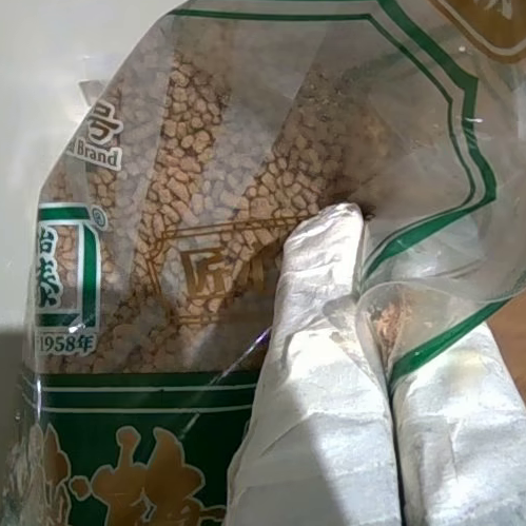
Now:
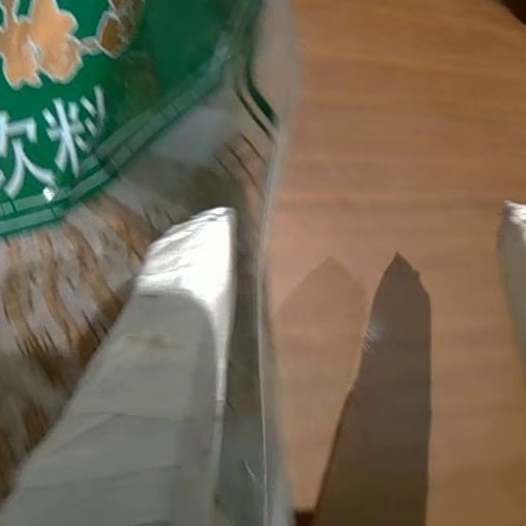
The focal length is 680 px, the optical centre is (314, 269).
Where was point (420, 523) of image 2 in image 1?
out of view
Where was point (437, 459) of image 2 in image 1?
out of view
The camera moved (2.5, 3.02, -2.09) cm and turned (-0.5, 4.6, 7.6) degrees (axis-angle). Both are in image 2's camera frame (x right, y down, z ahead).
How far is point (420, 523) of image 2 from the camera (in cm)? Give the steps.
Match in image 1: out of view, so can't triangulate
Depth ≈ 14.5 cm
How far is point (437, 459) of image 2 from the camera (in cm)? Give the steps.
Match in image 1: out of view, so can't triangulate
Depth ≈ 14.9 cm
